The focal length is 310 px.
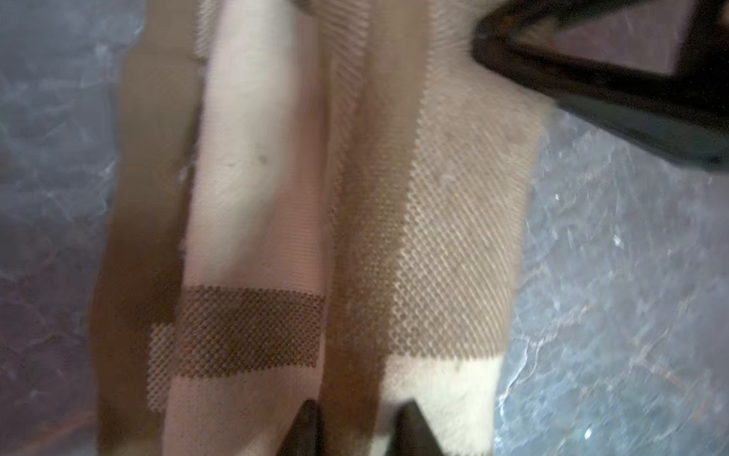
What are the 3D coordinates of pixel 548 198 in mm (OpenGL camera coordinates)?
(121, 18, -206)

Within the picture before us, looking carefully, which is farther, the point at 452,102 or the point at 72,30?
the point at 72,30

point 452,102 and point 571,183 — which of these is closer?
point 452,102

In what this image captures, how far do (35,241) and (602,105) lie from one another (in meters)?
0.202

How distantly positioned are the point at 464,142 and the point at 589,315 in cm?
18.4

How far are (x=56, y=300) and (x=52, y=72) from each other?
0.086 m

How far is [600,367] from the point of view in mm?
210

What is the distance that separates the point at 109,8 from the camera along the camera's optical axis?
13.3 cm

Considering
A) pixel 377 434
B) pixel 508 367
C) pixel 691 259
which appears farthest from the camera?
pixel 691 259

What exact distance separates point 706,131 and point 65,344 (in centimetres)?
21.2

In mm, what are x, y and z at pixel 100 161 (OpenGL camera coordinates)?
(-110, 26, -127)

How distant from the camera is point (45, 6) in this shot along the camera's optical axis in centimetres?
12.6

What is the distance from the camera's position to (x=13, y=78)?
12.1cm

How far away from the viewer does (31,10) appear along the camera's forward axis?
0.409 ft

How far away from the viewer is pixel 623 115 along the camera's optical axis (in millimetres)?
89

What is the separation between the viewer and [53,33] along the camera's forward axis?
12.6 centimetres

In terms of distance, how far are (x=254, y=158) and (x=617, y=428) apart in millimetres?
283

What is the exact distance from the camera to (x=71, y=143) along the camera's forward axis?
0.125 metres

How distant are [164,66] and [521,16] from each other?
0.464ft

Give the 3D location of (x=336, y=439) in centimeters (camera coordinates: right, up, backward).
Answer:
(-0.7, -4.9, -7.4)

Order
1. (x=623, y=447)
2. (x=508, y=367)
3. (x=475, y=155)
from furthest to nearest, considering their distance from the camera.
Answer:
(x=623, y=447)
(x=508, y=367)
(x=475, y=155)

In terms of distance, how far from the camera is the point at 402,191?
0.299 ft

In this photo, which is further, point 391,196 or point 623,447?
point 623,447
